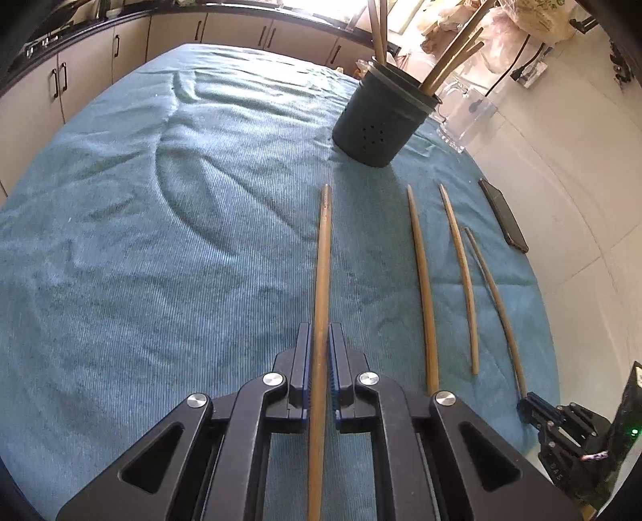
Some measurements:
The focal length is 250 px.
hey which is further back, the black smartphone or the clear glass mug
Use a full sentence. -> From the camera's viewpoint, the farther of the black smartphone and the clear glass mug is the clear glass mug.
